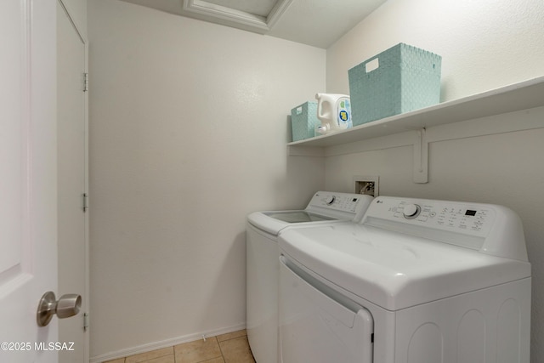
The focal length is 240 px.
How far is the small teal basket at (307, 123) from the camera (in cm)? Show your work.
Endpoints: (305, 101), (305, 139)
Physical span ≈ 28.3 cm
Span in pixels = 139 - 101 = 38 px
Depth = focal length · physical span / span in pixels = 240 · 28.3 / 38 = 178.7 cm
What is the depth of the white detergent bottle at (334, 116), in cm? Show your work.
Endpoints: (326, 93), (326, 133)
Physical span ≈ 27.4 cm
Span in pixels = 133 - 93 = 40 px
Depth = focal length · physical span / span in pixels = 240 · 27.4 / 40 = 164.4 cm
